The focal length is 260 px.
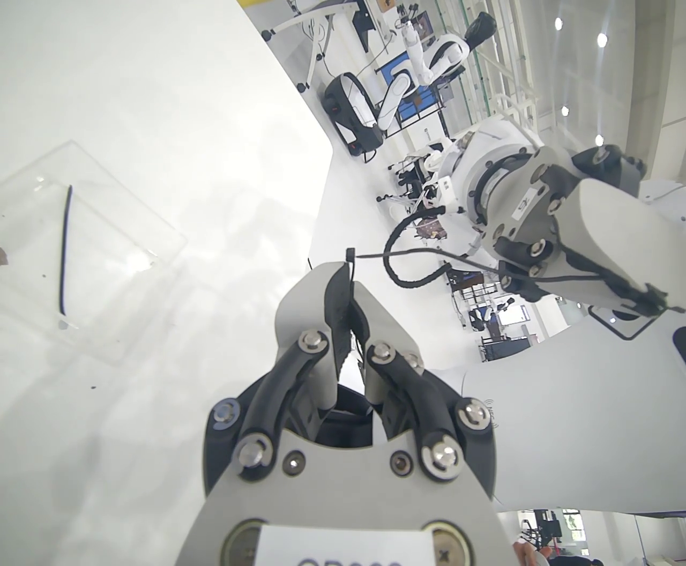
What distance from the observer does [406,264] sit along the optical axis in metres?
3.334

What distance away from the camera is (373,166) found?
3183 millimetres

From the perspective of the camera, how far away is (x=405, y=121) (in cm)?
440.6

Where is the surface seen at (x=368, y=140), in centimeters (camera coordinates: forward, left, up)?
(248.4, -18.9, 140.3)

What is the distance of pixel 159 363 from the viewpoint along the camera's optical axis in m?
0.194

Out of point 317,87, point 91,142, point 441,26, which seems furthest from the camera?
point 441,26

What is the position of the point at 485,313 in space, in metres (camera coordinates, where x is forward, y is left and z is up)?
(5.188, -2.764, -0.628)

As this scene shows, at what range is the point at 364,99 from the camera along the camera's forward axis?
2.328 metres

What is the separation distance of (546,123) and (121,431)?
741.6 cm

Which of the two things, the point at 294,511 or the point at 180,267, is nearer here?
the point at 294,511

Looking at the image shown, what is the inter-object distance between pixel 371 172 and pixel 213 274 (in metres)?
3.157

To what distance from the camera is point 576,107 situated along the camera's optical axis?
423.4cm

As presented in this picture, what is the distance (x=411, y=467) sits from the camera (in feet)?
0.205

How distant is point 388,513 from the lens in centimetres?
5.5

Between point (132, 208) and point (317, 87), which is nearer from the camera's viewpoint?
point (132, 208)

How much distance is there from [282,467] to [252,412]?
0.053 ft

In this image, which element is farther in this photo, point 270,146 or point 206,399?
point 270,146

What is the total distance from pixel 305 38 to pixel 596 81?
4608mm

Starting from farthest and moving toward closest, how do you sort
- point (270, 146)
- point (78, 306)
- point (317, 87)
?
point (317, 87) → point (270, 146) → point (78, 306)

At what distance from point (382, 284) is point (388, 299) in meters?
0.174

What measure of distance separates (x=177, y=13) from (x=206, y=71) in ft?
0.262

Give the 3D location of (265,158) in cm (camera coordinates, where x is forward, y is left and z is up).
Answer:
(38.3, 12.8, 19.0)

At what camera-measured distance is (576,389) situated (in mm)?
294
